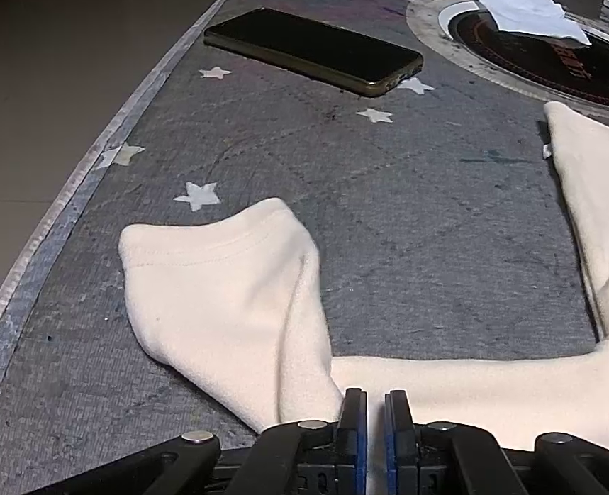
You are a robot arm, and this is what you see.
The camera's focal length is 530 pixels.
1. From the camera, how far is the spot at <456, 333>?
0.196 m
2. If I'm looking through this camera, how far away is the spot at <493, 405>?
0.160 m
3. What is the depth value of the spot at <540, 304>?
0.208 m
